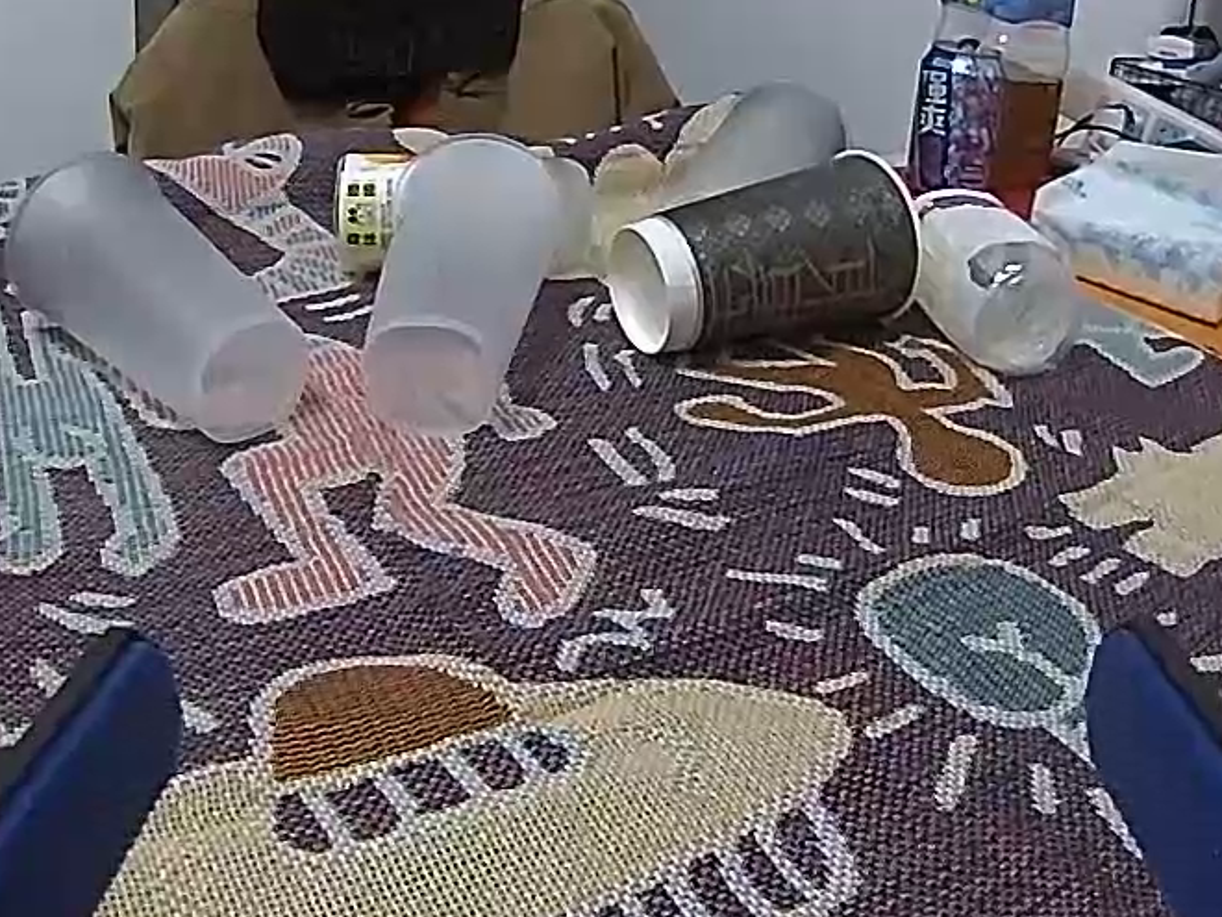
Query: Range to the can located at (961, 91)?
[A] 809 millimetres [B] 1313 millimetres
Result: A
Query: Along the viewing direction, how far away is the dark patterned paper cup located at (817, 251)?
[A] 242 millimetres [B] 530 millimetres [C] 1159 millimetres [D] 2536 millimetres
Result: B
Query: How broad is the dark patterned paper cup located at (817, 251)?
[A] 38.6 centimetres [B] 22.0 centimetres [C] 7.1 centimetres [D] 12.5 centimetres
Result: C
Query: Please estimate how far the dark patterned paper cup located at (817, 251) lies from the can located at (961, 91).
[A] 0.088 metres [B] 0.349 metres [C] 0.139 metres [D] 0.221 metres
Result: B
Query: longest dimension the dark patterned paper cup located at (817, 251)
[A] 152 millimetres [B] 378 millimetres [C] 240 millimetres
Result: A
